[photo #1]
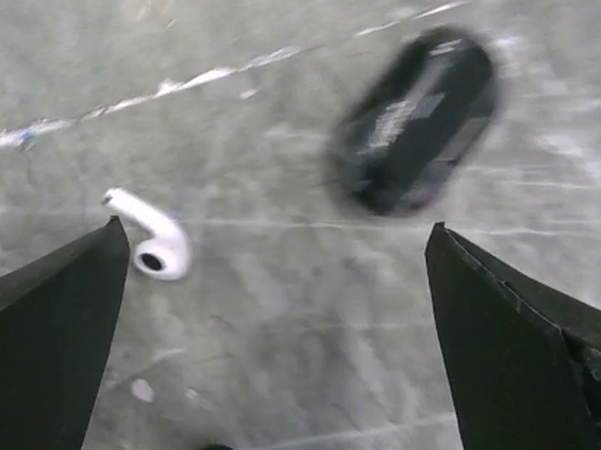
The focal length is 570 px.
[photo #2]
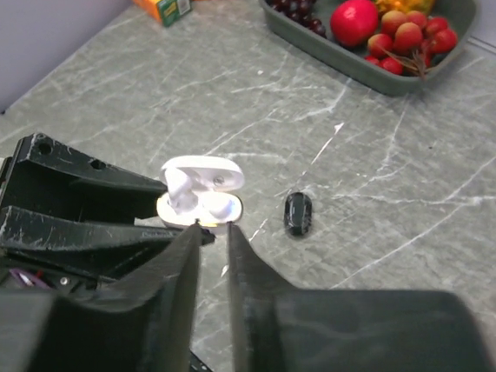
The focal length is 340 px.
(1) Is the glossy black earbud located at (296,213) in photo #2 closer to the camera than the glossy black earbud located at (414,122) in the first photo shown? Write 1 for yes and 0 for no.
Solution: 0
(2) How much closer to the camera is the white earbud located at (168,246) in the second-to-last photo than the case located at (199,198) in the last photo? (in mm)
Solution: 44 millimeters
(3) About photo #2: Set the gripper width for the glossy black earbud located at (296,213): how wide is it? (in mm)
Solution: 40 millimeters
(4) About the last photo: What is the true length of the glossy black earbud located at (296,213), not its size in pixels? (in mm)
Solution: 67 millimeters
